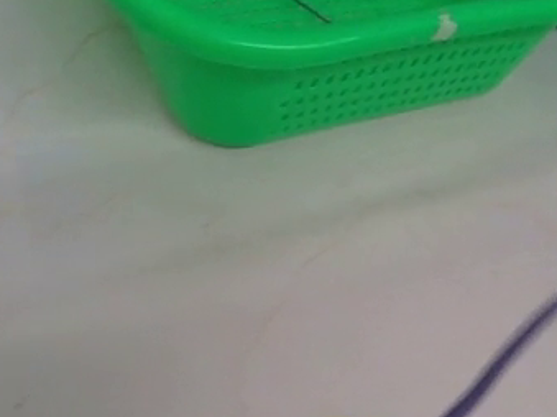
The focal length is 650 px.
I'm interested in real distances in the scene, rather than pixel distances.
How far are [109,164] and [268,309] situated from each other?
96mm

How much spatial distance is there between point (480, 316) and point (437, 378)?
3.9 centimetres

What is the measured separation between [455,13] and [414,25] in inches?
0.77

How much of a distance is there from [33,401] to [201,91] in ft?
0.426

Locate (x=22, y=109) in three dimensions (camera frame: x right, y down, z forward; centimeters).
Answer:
(-11.4, -4.4, 30.2)

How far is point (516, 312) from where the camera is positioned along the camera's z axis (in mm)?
283

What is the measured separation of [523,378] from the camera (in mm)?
264

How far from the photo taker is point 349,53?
226 millimetres

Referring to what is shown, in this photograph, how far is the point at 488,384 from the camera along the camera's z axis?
9.92 inches

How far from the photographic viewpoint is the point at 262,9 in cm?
36.5

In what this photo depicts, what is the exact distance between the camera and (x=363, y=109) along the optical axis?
1.008ft

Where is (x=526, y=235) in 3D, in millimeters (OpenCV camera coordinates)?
(123, 13, 310)

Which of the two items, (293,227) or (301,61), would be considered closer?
(301,61)

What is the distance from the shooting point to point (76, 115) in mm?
305

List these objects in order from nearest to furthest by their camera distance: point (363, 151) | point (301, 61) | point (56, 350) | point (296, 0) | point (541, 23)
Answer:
point (301, 61) < point (56, 350) < point (541, 23) < point (363, 151) < point (296, 0)

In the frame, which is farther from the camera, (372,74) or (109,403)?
(372,74)

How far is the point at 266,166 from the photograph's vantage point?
30.6 centimetres

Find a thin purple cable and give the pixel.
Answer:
(543, 316)
